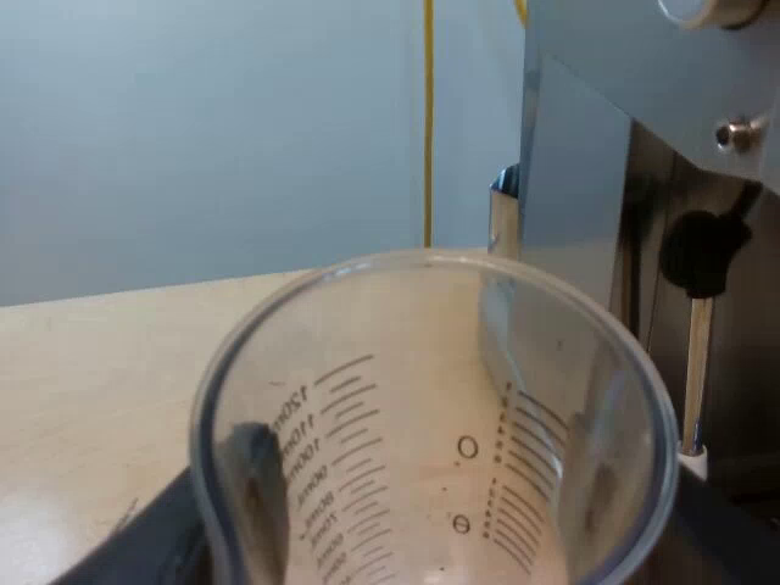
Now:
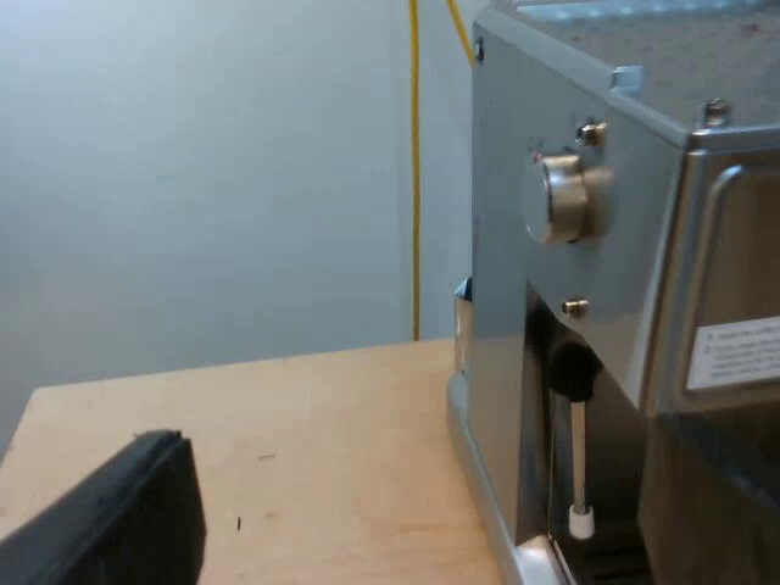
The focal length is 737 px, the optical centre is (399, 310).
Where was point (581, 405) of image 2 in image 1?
[707, 302]
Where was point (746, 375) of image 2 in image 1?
out of view
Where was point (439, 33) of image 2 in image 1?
out of view
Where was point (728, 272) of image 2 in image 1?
out of view
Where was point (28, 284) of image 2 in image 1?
out of view
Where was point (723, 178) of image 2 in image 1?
out of view
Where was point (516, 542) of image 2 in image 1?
hidden
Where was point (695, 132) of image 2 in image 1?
out of view
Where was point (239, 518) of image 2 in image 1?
hidden
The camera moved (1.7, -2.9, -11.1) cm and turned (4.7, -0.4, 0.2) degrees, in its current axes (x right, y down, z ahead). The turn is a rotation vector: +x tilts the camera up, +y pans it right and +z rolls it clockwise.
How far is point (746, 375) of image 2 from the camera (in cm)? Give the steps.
Same point in image 1: out of view, so can't triangulate
Depth by eye ≈ 24.8 cm
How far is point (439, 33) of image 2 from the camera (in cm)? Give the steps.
Same point in image 1: out of view, so can't triangulate
Depth by eye ≈ 103.6 cm
